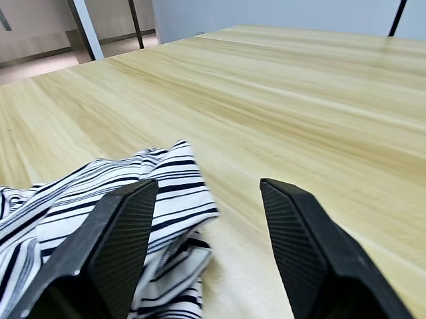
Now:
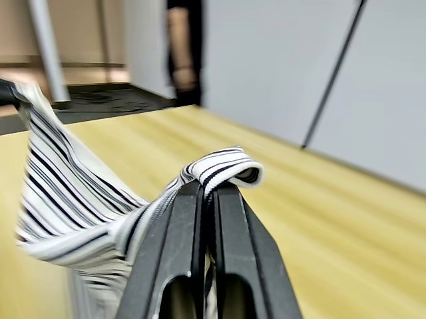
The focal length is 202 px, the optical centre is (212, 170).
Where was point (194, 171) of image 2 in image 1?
moved
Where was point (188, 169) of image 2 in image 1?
moved
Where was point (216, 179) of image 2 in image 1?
moved
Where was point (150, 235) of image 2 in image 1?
on the gripper
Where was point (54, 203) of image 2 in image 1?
out of view
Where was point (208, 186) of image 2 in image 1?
moved
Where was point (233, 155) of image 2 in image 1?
moved
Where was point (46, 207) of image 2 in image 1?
out of view
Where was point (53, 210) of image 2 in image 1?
out of view
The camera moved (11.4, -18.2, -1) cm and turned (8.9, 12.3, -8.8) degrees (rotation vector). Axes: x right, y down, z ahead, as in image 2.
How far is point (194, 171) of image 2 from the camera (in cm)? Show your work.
Match in image 1: it moved, so can't triangulate
Depth by eye ≈ 9.4 cm
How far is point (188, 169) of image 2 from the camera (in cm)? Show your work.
Match in image 1: it moved, so can't triangulate
Depth by eye ≈ 9.9 cm
